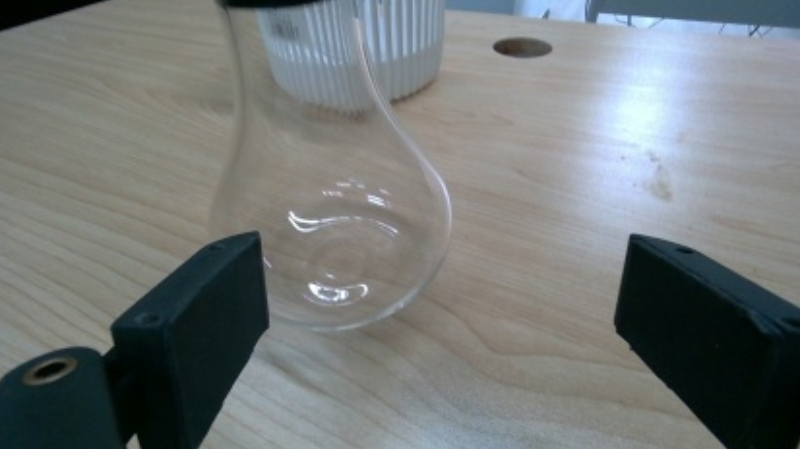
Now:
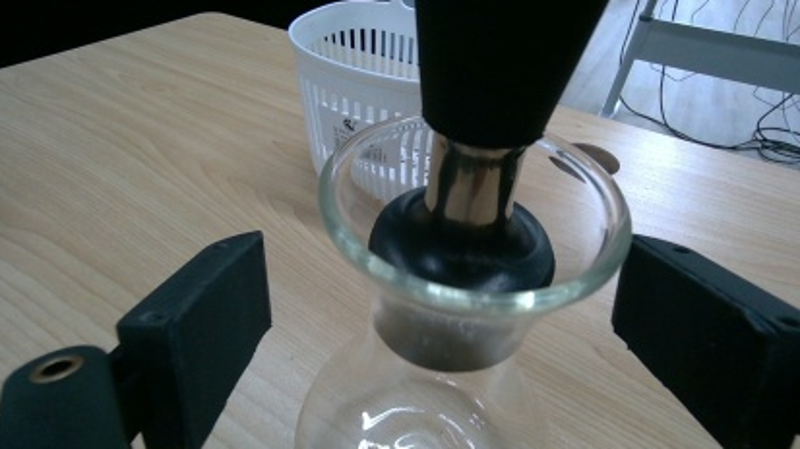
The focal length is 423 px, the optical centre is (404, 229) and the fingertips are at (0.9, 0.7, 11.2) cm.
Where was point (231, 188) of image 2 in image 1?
[175, 103]
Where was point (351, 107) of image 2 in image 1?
out of view
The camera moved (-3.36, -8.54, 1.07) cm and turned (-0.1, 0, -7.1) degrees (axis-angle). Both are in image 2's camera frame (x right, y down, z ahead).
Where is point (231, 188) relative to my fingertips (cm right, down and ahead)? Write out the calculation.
Match in image 1: (175, 103)
Lens distortion: small
Without the rotation = (175, 103) rotated by (0.1, 0, 7.1) degrees = (192, 75)
Shift in y = 75 - 188 = -113 px
Pixels from centre = 75 - 229 = -154 px
Depth = (focal length · move down - pixels from centre · move ahead) / shift = (423 · (-8.54) - (-154) · 1.07) / (-113) = (-3612.42 - (-164.78)) / (-113) = -3447.64 / (-113) = 30.5 cm
Right of the camera = (x - centre x) · depth / focal length = (231 - 404) · 30.5 / 423 = -12.5 cm
Down from the camera = (y - centre y) · depth / focal length = (188 - 229) · 30.5 / 423 = -3.0 cm
From the fingertips = (right, down, depth) - fingertips = (-12.5, -3.0, 30.5) - (0.9, 0.7, 11.2) = (-13.4, -3.7, 19.3) cm
If I closed now, would that point be between the fingertips? no
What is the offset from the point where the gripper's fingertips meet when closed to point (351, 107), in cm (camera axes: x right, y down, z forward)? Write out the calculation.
Match in image 1: out of view, so can't triangulate
Estimated depth ≈ 23.0 cm
Right of the camera = (x - centre x) · depth / focal length = (351 - 404) · 23.0 / 423 = -2.9 cm
Down from the camera = (y - centre y) · depth / focal length = (107 - 229) · 23.0 / 423 = -6.6 cm
From the fingertips = (right, down, depth) - fingertips = (-2.9, -6.6, 23.0) - (0.9, 0.7, 11.2) = (-3.8, -7.3, 11.8) cm
If I closed now, would that point be between the fingertips? no
